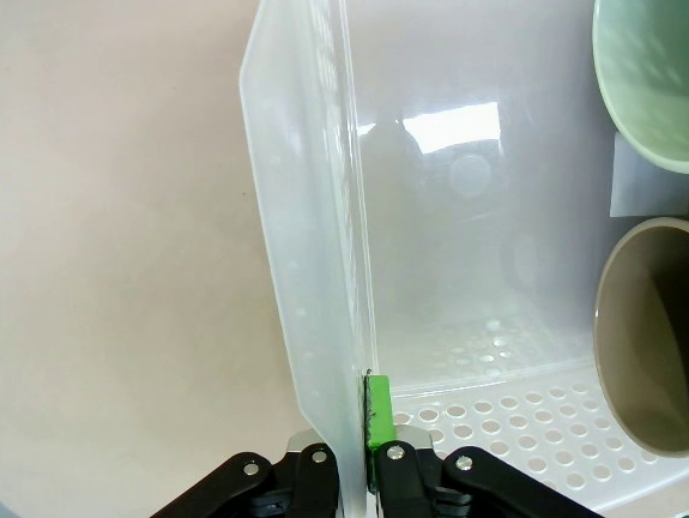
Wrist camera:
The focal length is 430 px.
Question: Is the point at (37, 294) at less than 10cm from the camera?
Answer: no

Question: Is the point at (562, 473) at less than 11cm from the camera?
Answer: no

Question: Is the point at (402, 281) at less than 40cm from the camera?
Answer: yes

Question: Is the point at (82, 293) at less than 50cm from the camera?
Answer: yes

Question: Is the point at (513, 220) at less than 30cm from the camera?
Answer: yes

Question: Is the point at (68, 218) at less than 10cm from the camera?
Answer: no

